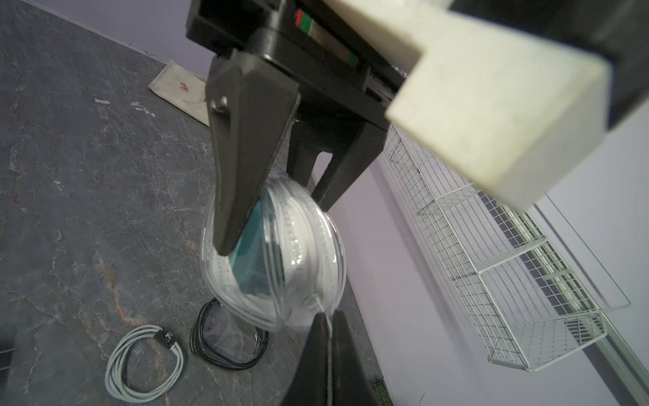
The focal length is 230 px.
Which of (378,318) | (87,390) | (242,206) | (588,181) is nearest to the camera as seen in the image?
(242,206)

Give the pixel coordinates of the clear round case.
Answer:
(308,268)

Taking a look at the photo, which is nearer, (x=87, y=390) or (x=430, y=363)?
(x=87, y=390)

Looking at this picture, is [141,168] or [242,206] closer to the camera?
[242,206]

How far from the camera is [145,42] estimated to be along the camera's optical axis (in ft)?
1.631

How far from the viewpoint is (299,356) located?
0.401 metres

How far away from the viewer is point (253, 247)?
0.095 meters

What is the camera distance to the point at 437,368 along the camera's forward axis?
0.448 metres

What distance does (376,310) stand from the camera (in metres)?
0.538

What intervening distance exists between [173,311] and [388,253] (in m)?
0.427

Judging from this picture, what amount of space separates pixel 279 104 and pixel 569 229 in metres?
0.474

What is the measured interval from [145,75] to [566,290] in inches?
32.36

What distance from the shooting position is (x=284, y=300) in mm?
95

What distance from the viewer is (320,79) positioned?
0.270 feet

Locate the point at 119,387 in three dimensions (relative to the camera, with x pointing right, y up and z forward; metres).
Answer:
(-0.217, -0.186, 0.239)

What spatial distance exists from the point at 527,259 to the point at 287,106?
474 mm

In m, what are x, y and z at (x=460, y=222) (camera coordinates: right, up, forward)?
(0.263, -0.045, 0.444)

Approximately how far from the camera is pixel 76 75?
14.50 inches
